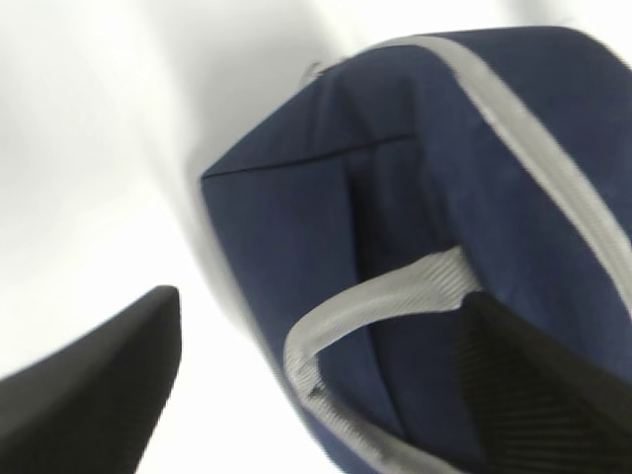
What distance is pixel x=149, y=114 from the camera at?
Answer: 32 centimeters
Which of these is closer to the viewer: pixel x=134, y=423 or pixel x=94, y=193?
Answer: pixel x=134, y=423
What's the camera's distance to pixel x=59, y=41?
Answer: 30 centimeters
In this picture, how far from the camera is pixel x=231, y=101?
Answer: 34 centimeters
So how far away from us is pixel x=172, y=252 in this picture?
Answer: 32 centimeters
From where this photo was taken, how far away is pixel x=136, y=219?
Answer: 31 centimeters
How much distance lies between pixel x=136, y=219 and pixel x=59, y=41, point to point?
Answer: 12 centimeters
